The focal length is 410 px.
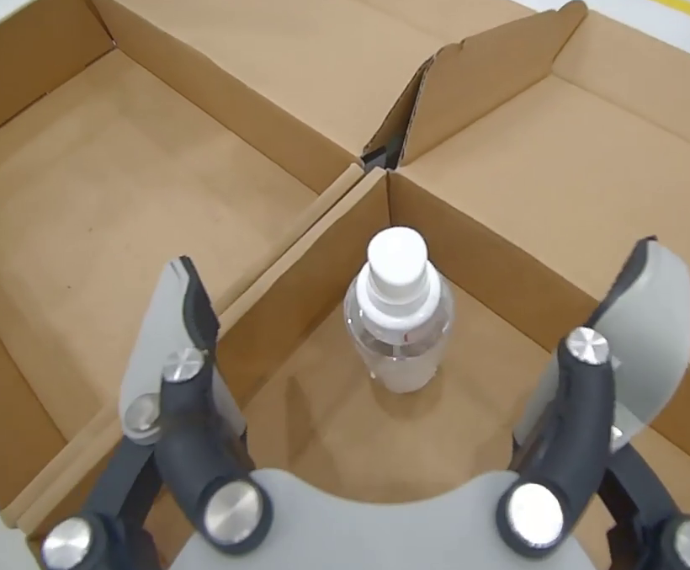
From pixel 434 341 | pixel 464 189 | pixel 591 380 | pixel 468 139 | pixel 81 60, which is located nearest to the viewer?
pixel 591 380

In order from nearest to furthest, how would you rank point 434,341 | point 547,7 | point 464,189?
point 434,341, point 464,189, point 547,7

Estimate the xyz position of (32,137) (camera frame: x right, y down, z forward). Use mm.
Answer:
(-255, -120, 337)

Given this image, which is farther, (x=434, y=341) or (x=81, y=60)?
(x=81, y=60)

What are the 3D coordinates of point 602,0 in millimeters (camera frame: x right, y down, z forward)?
(889, -997, 1159)

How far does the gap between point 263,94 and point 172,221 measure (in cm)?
11.2

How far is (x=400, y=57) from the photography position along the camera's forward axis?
0.933 ft

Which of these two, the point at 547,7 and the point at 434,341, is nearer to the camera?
the point at 434,341

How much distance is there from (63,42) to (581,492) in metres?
0.46

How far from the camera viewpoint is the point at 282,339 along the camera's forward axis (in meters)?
0.22

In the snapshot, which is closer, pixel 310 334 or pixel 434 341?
pixel 434 341

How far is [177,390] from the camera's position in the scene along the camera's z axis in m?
0.09

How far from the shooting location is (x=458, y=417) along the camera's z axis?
0.21 meters

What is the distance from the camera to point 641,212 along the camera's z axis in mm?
194

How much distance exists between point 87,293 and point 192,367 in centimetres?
22.6

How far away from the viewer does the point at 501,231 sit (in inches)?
6.84

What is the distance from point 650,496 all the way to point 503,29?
0.23m

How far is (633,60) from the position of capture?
258mm

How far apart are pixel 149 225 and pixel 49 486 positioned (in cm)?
16.8

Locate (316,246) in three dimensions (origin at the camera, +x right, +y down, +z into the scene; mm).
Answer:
(-14, -18, 190)

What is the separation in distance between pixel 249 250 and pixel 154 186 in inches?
3.73

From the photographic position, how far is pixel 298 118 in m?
0.22

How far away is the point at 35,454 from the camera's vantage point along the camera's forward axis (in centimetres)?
21.5
